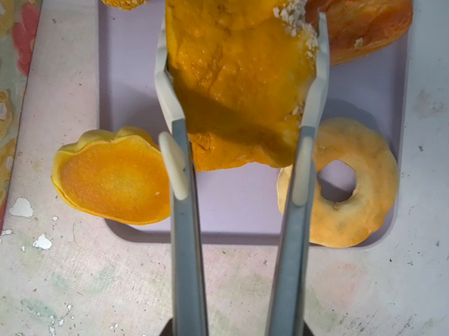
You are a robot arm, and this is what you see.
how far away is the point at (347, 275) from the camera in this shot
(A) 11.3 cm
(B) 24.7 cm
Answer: (B) 24.7 cm
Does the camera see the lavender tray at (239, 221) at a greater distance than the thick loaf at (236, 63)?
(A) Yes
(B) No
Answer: (A) Yes
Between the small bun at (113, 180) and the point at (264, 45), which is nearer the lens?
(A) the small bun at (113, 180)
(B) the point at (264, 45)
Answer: (B) the point at (264, 45)
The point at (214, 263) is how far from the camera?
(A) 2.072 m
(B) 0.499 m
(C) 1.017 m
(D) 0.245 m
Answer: (D) 0.245 m
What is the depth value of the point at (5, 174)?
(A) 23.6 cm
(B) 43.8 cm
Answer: (A) 23.6 cm
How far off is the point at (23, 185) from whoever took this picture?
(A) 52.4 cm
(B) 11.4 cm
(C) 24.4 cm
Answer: (C) 24.4 cm
